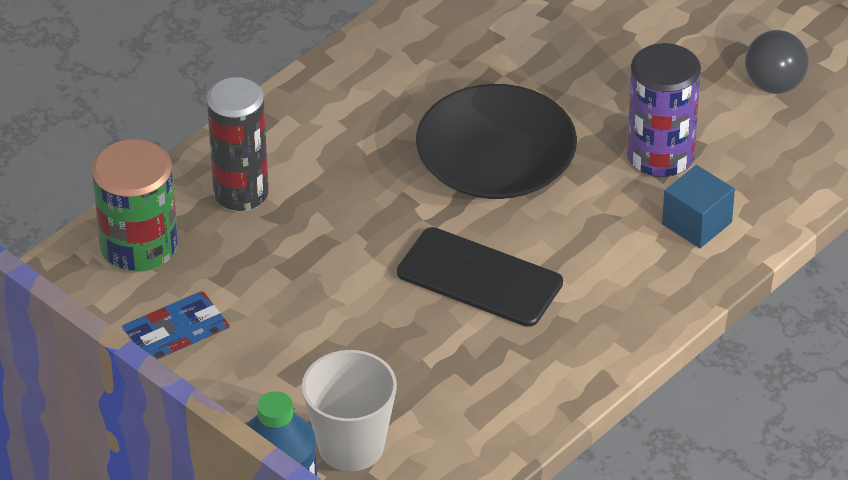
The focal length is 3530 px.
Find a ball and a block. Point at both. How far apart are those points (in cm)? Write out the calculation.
Ball: pixel (776, 61), depth ≈ 343.6 cm
Block: pixel (698, 206), depth ≈ 330.8 cm
Offset across the image ≈ 16.6 cm
Depth offset = 343.6 − 330.8 = 12.8 cm
Total distance = √(offset across the image² + depth offset²) = √(16.6² + 12.8²) = 21.0 cm
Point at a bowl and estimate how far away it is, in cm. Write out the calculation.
Location: (496, 141)
Edges: (416, 141), (576, 141)
Apparent size = 576 − 416 = 160 px
Physical size ≈ 15.4 cm
Depth = focal length × physical size / apparent size = 3530 × 15.4 / 160 = 339.8 cm
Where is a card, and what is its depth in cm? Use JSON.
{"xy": [176, 325], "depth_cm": 327.0}
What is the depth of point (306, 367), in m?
3.23
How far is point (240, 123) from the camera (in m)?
3.28
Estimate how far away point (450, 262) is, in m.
3.31
